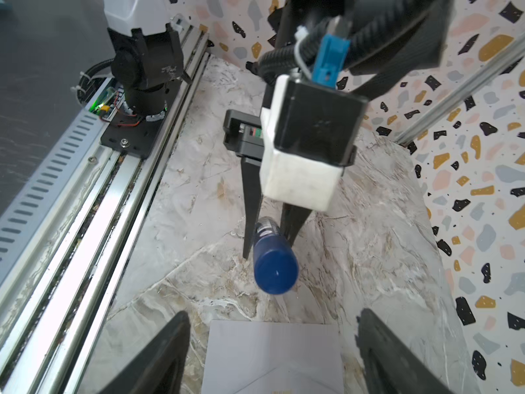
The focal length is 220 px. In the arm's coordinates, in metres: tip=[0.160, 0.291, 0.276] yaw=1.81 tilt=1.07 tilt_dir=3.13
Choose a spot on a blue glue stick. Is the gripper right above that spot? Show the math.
Blue glue stick: at (275, 269)
Spot straight below the gripper: (192, 334)
Error right in the picture ≈ 0.007 m
Error up in the picture ≈ 0.024 m
Picture right, in the arm's axes = (cos(yaw), sin(yaw)) = (cos(1.81), sin(1.81)) = (-0.237, 0.972)
Picture up, in the arm's axes = (-sin(yaw), cos(yaw)) = (-0.972, -0.237)
Move = error right * picture right + error up * picture up = 0.007 * (-0.237, 0.972) + 0.024 * (-0.972, -0.237) = (-0.025, 0.001) m
Goal = tip + move = (0.160, 0.291) + (-0.025, 0.001) = (0.135, 0.292) m
Distance to move = sqrt((-0.025)^2 + 0.001^2) = 0.025 m
Lined up (within 0.02 m)? 0.025 >= 0.02, so no
